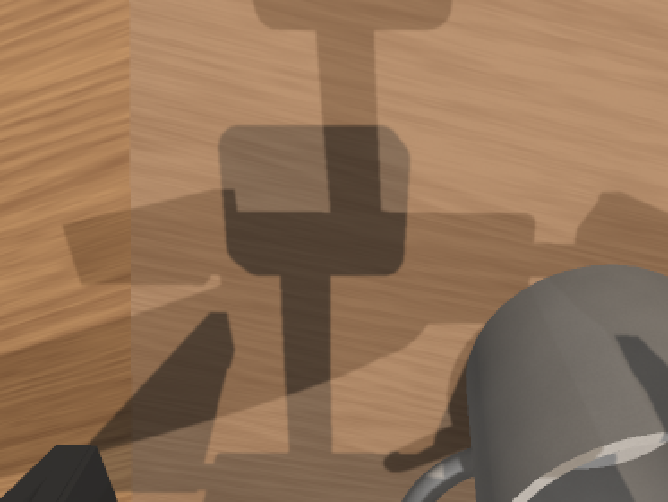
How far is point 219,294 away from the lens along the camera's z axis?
8.68 inches

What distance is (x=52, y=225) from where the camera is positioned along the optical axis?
21.7 cm

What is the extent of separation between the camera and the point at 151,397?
24.4 centimetres

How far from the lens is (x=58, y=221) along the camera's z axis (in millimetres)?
216

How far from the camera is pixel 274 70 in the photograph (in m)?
0.185

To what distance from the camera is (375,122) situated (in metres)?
0.188

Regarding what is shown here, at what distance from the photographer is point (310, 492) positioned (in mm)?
258
